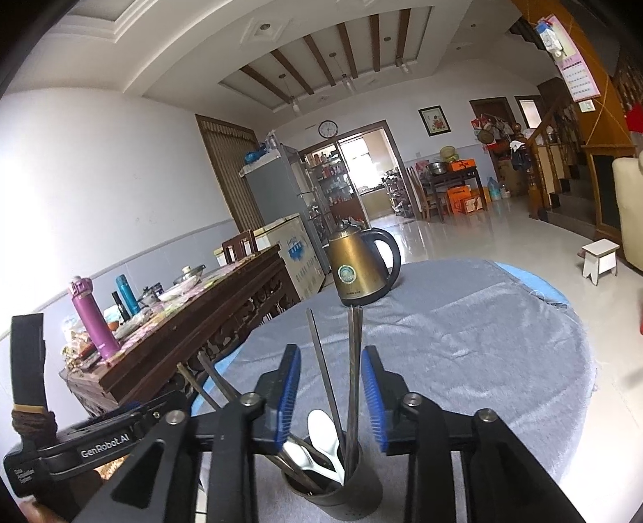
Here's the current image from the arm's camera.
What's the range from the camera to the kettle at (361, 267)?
680 mm.
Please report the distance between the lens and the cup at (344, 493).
144 mm.
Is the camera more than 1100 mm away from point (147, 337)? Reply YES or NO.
NO.
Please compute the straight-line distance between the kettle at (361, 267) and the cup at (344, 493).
571 mm.
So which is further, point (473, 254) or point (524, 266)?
Point (473, 254).
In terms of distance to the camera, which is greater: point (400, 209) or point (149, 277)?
Point (400, 209).
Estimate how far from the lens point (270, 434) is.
63 mm.
